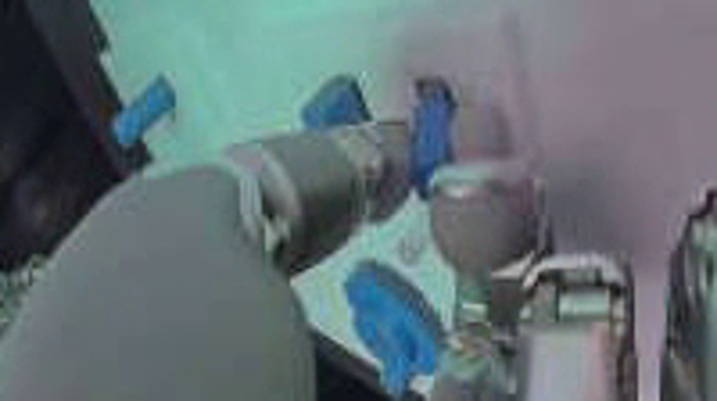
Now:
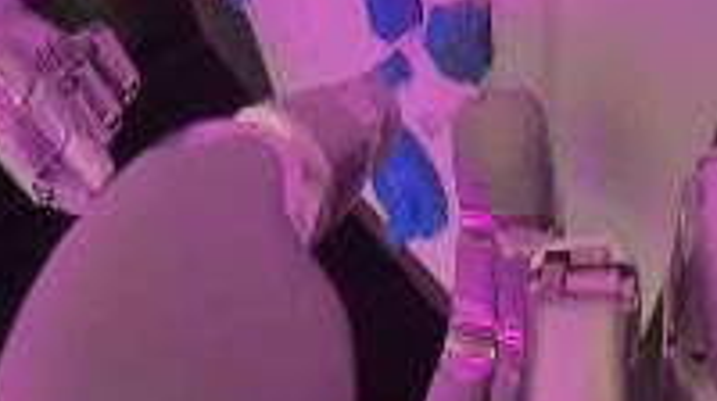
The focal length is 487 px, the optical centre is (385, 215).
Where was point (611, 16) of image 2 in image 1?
[585, 48]
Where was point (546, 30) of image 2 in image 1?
[517, 95]
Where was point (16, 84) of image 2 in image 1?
out of view
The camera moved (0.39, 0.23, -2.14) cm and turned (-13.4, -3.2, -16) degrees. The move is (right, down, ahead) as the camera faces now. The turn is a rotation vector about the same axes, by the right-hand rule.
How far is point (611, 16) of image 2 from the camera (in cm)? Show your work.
In image 1: (585, 48)
Lens distortion: too large to triangulate
Depth ≈ 11.9 cm
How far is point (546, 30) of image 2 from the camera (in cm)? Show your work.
In image 1: (517, 95)
Lens distortion: too large to triangulate
Depth ≈ 13.8 cm
